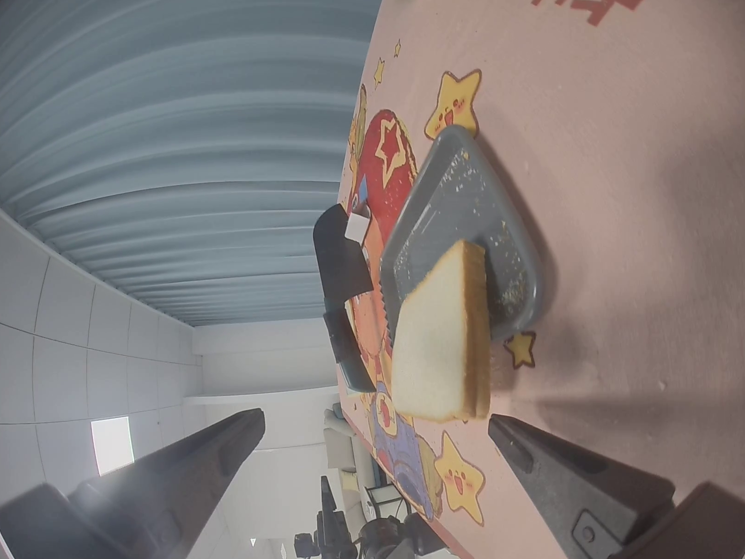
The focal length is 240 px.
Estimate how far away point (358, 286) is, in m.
0.307
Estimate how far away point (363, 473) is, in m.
3.276
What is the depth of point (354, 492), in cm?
331.8
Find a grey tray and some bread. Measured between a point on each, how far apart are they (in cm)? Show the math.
Grey tray: pixel (457, 201), depth ≈ 11.8 cm
Bread: pixel (441, 342), depth ≈ 10.5 cm
Difference across the image ≈ 7.2 cm
Depth difference = 11.8 - 10.5 = 1.3 cm
Straight-line distance = sqrt(difference across the image^2 + depth difference^2) = sqrt(7.2^2 + 1.3^2) = 7.3 cm
